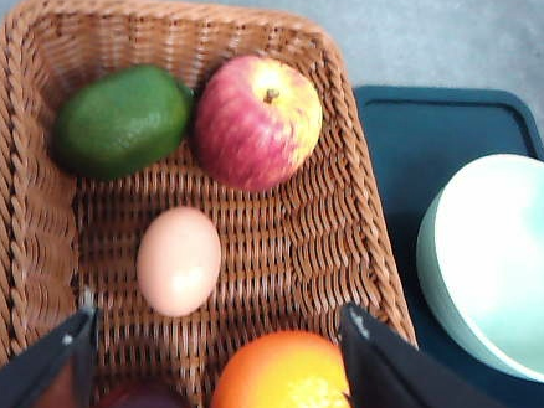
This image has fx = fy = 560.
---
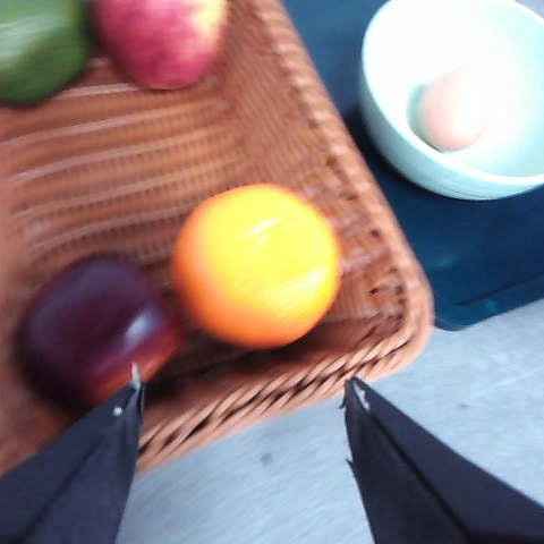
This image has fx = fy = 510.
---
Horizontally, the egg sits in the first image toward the left.
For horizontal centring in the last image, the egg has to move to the left.
